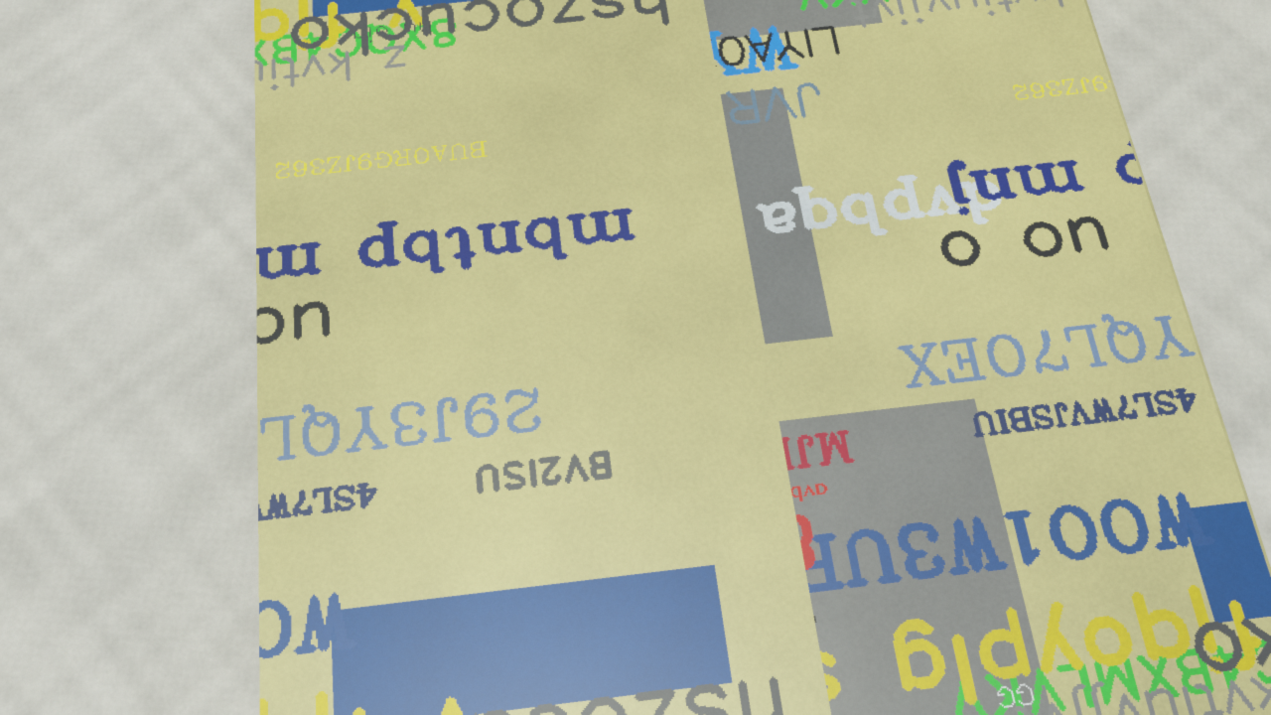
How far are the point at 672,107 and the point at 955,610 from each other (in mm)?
112

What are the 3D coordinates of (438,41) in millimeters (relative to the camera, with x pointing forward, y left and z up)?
(296, 40, 64)

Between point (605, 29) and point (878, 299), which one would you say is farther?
point (605, 29)

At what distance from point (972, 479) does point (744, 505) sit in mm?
40

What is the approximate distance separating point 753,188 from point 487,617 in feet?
0.318

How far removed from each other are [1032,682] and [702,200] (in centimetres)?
10.6

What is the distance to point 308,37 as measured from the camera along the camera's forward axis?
297 mm

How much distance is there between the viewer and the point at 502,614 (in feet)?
0.800

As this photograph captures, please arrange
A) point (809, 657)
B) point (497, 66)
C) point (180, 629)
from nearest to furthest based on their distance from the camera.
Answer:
point (809, 657), point (180, 629), point (497, 66)

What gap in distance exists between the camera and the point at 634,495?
0.253 m

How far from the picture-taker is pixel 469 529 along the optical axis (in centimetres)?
25.0

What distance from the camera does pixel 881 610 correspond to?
24.4 centimetres

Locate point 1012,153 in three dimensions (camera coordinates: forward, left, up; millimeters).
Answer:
(283, -73, 40)

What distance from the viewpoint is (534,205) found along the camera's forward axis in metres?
0.279

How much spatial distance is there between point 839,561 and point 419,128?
0.118 m

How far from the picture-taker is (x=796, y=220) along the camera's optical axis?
277 mm

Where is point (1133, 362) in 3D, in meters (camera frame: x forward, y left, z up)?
(0.263, -0.090, -0.001)

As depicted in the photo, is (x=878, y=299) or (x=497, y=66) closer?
(x=878, y=299)

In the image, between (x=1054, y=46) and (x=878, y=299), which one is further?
(x=1054, y=46)

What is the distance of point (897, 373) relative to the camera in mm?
263

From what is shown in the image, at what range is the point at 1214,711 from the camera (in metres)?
0.236

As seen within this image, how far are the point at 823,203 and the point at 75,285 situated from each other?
150mm

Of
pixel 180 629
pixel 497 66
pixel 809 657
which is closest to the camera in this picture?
pixel 809 657
